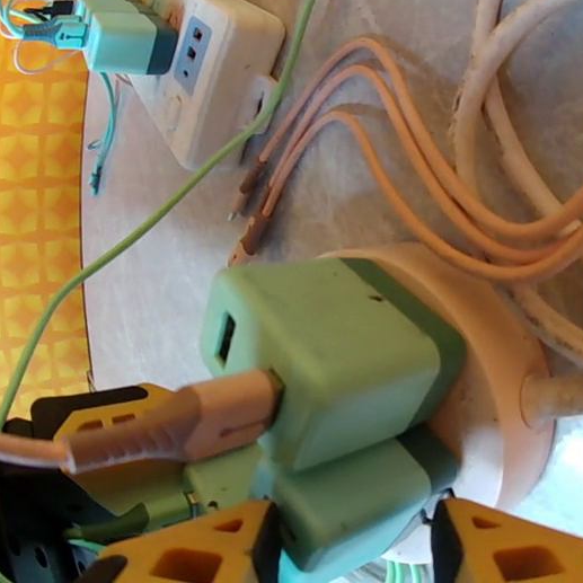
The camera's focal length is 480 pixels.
A horizontal scan of the image sees the power strip at x=199, y=67 before the round socket at x=504, y=381. At which edge, left or right, does the scan finish?
A) right
B) left
Answer: A
Sweeping your eyes across this photo in one direction, from which side, left or right, should you start so that the power strip at x=199, y=67 is seen before the round socket at x=504, y=381?
A) right
B) left
Answer: B
If depth is the z coordinate along the optical axis, pointing away from the lens, is the depth of the power strip at x=199, y=67 lower than that of the round socket at x=504, y=381?
A) no
B) yes
Answer: A
If the rule is 'grab the power strip at x=199, y=67 unless it is closer to the camera than the round socket at x=504, y=381', should the power strip at x=199, y=67 be grabbed?
A) no
B) yes
Answer: B
If fog creeps into the image from the top edge, which of the round socket at x=504, y=381 or the power strip at x=199, y=67 is swallowed first?
A) the round socket
B) the power strip
Answer: B
